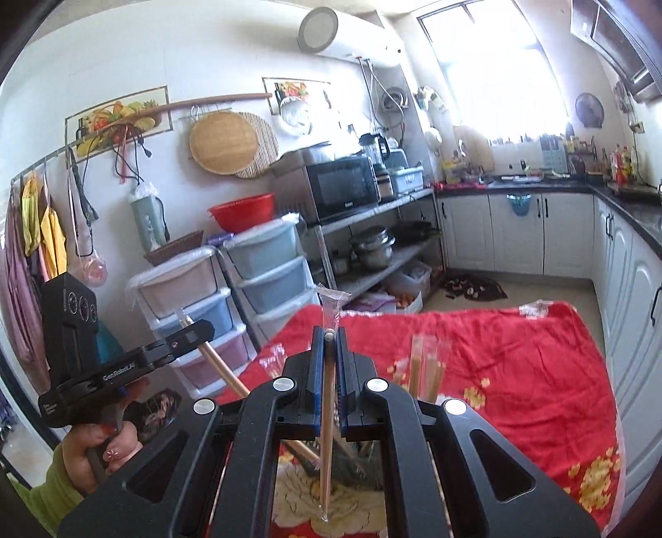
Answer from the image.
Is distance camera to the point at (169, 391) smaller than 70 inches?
Yes.

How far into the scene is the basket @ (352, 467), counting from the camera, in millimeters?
Approx. 239 millimeters.

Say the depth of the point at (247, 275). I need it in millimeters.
Approx. 949 millimeters.

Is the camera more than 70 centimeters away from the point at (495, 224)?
Yes.

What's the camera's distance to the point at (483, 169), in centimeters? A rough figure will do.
Approx. 178 centimeters.

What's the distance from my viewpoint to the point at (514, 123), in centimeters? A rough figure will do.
Approx. 146 centimeters.

